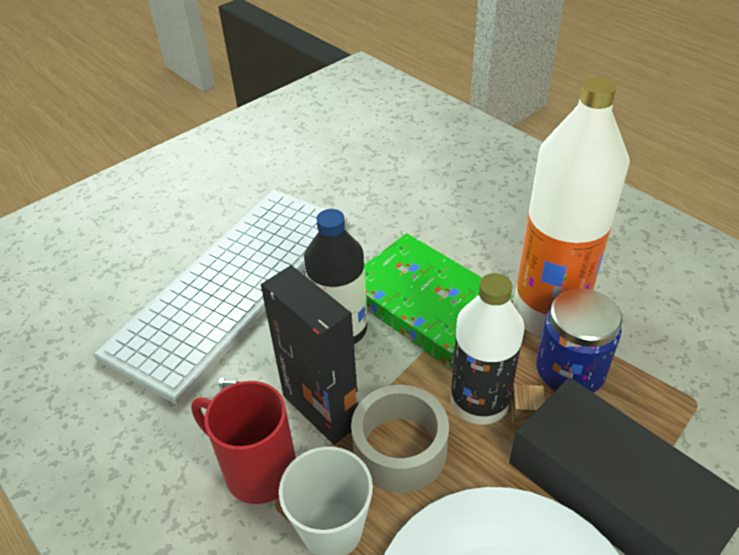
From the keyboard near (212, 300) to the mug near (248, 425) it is 8.3 inches.
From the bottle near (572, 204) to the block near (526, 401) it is 8.3 inches.
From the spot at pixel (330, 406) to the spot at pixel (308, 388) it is 1.3 inches.
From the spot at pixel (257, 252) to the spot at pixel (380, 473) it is 14.9 inches.
